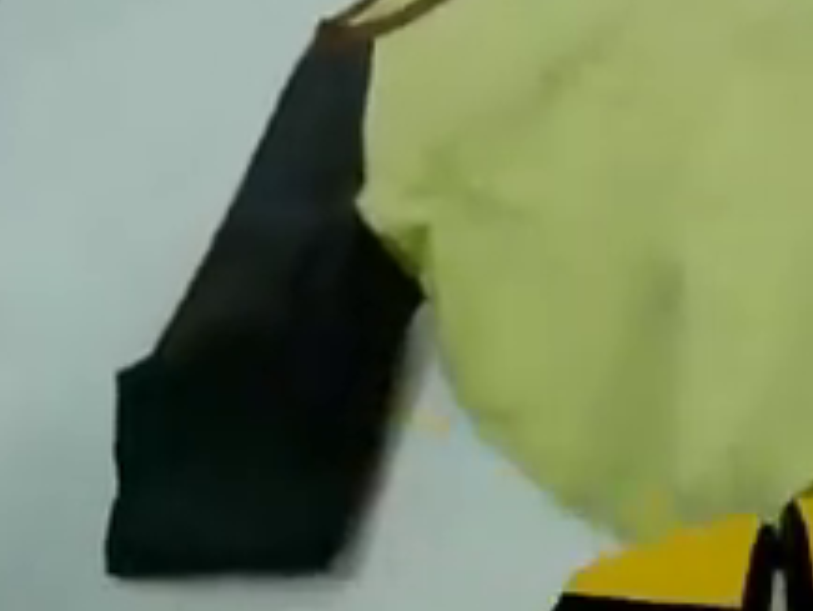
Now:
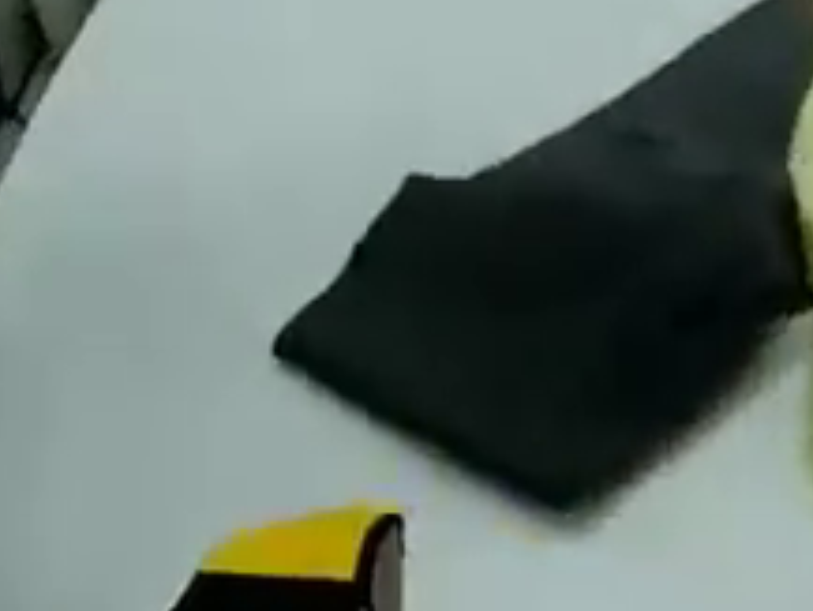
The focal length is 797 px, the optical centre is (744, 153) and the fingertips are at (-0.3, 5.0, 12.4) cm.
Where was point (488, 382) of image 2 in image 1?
[239, 501]
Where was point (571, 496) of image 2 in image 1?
[330, 552]
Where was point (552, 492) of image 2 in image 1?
[318, 557]
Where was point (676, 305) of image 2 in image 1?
[341, 355]
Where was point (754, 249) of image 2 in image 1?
[364, 277]
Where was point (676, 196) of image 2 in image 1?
[293, 270]
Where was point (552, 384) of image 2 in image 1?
[279, 473]
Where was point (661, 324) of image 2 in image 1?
[334, 378]
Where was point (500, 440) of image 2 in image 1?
[269, 540]
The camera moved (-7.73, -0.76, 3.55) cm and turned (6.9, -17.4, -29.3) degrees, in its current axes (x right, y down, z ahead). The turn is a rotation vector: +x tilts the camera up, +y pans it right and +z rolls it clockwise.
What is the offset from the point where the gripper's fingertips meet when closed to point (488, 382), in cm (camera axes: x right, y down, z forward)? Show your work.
Same point in image 1: (239, 501)
Lens distortion: too large to triangulate
Depth by eye: about 22.5 cm
Right of the camera: about -7.7 cm
Down from the camera: about 6.9 cm
From the fingertips = (right, down, depth) - fingertips = (-7.7, 6.9, 22.5) - (-0.3, 5.0, 12.4) = (-7.4, 1.9, 10.1) cm
If I closed now, would that point be between the fingertips? no
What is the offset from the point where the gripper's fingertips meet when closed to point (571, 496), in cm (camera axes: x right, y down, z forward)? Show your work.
Same point in image 1: (330, 552)
Lens distortion: too large to triangulate
Depth by eye: about 19.7 cm
Right of the camera: about -4.7 cm
Down from the camera: about 9.2 cm
From the fingertips = (right, down, depth) - fingertips = (-4.7, 9.2, 19.7) - (-0.3, 5.0, 12.4) = (-4.4, 4.2, 7.3) cm
If I closed now, would that point be between the fingertips? no
